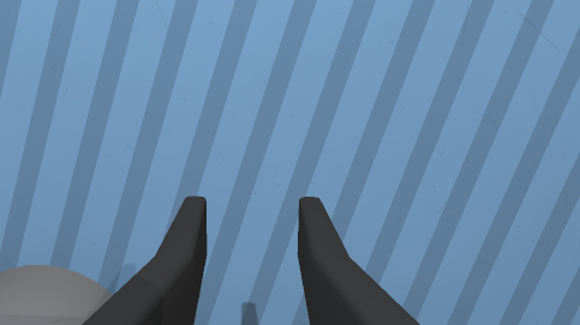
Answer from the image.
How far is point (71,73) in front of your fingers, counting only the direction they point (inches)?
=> 3.3 in along the approach axis.
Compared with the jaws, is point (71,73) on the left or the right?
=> That's left.
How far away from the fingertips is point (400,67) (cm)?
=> The gap is 10.5 cm.
